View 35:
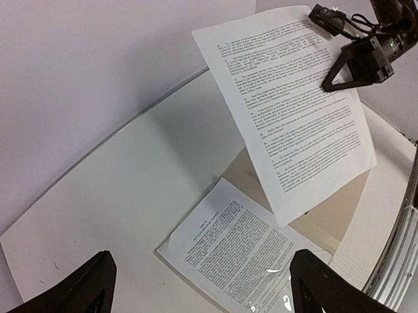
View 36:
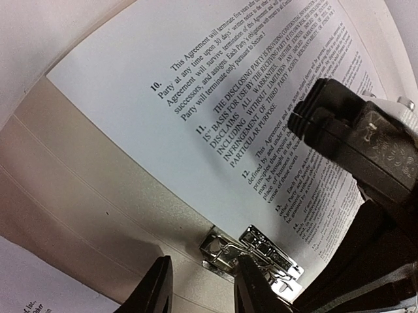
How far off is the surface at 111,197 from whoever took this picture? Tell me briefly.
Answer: Estimated at 8.1 cm.
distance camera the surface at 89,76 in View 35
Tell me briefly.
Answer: That's 43.8 cm.
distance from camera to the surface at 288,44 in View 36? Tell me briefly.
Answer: The depth is 12.0 cm.
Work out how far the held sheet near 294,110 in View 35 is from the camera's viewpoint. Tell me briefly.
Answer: Close to 28.5 cm.
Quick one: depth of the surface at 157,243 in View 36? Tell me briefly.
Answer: The depth is 8.7 cm.
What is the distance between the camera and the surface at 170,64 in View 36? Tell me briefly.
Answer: Depth: 9.0 cm.
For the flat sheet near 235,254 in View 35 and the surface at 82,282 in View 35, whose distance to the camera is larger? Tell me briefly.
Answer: The farther one is the flat sheet near 235,254 in View 35.
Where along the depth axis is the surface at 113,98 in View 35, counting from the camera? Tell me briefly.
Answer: I'd say 52.7 cm.
